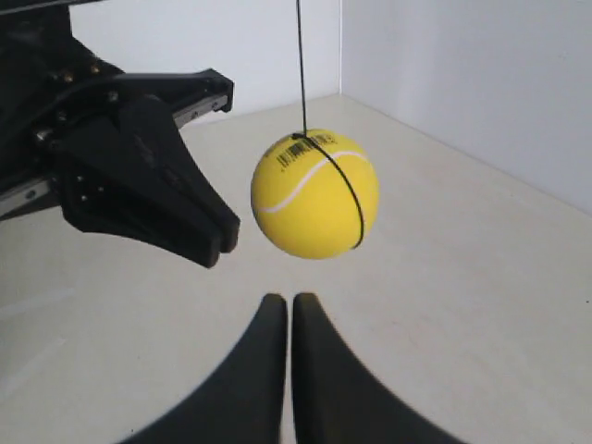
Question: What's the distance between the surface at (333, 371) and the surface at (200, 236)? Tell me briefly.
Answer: Straight line: 4.2 inches.

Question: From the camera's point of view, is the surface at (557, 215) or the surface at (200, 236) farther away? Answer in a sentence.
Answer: That's the surface at (557, 215).

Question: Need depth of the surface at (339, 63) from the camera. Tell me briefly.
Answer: 39.1 inches from the camera.

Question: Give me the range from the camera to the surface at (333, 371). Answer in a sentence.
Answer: That's 3.1 inches.

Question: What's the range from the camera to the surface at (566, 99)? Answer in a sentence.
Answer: I'd say 22.0 inches.

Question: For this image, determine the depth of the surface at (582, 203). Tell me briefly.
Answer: Maybe 22.8 inches.

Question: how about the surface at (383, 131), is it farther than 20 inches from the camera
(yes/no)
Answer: Yes.

